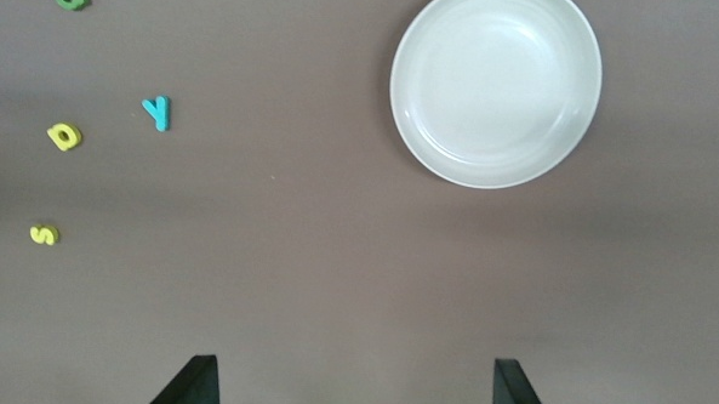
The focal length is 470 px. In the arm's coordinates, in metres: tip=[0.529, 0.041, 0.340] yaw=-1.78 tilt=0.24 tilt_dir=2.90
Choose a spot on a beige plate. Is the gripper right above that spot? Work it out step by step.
Beige plate: pixel (495, 81)
Going straight down, the gripper lands at: (379, 140)
Error right in the picture ~ 0.114 m
Error up in the picture ~ 0.059 m
Picture right, in the arm's axes = (cos(yaw), sin(yaw)) = (cos(-1.78), sin(-1.78)) = (-0.208, -0.978)
Picture up, in the arm's axes = (-sin(yaw), cos(yaw)) = (0.978, -0.208)
Move = error right * picture right + error up * picture up = 0.114 * (-0.208, -0.978) + 0.059 * (0.978, -0.208) = (0.034, -0.124) m
Goal = tip + move = (0.529, 0.041) + (0.034, -0.124) = (0.563, -0.083) m
Length of the move = sqrt(0.034**2 + (-0.124)**2) = 0.129 m
Lined up (within 0.02 m)? 0.129 >= 0.02, so no
